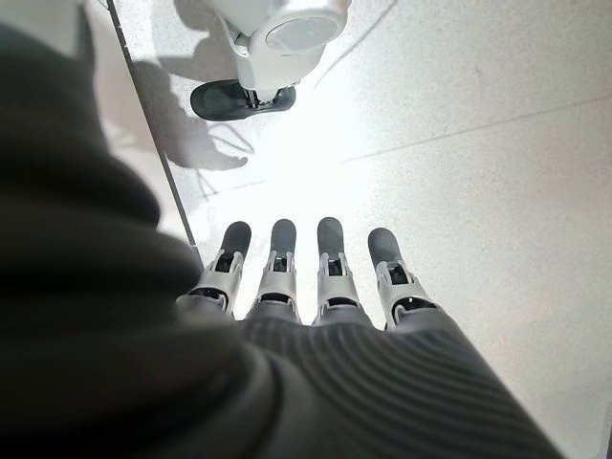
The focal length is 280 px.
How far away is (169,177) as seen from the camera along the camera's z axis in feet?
1.685

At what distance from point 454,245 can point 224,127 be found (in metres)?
0.505

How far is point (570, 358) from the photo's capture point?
0.642 meters

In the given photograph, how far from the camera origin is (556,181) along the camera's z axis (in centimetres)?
55.3

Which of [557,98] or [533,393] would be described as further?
[533,393]

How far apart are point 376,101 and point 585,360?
0.778 m

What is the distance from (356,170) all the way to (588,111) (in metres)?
0.462

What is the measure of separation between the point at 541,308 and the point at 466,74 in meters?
0.518

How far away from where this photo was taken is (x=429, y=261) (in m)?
0.585

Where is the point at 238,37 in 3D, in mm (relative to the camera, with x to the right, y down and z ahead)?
(-38, -174, 254)

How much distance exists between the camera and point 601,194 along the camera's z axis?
1.832 feet

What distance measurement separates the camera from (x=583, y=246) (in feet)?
1.908

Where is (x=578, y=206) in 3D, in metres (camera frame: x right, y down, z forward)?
(0.599, -0.053, 0.563)

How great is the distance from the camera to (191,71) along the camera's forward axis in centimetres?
48.1

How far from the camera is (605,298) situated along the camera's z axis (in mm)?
609

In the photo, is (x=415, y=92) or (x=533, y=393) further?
(x=533, y=393)

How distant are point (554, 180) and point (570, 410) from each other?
593 mm

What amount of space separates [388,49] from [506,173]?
0.327 metres

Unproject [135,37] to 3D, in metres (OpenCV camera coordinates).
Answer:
(-0.240, -0.320, 0.465)

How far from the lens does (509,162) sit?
54.4 cm
